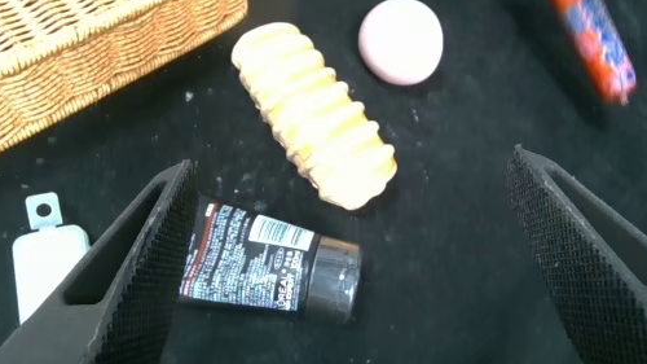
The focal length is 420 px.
Question: In this picture, how far from the camera is the tube @ (262, 275)? Reply in plain English.
Answer: Maybe 9.1 inches.

Question: Need depth of the surface at (57, 209) from the camera. Reply in plain English.
Answer: Its depth is about 9.3 inches.

Question: In the actual world, the tube @ (262, 275) is how far from the surface at (45, 184)? Reply in plain English.
Answer: Estimated: 5.7 inches.

Question: Camera distance of the surface at (333, 279)? Reply in plain English.
Answer: 9.1 inches, roughly.

Question: How far off is the surface at (45, 184) from whoever took this picture? Reply in plain English.
Answer: Maybe 9.9 inches.

Question: Camera-to-surface at (126, 44) range? Reply in plain English.
Answer: Roughly 10.0 inches.

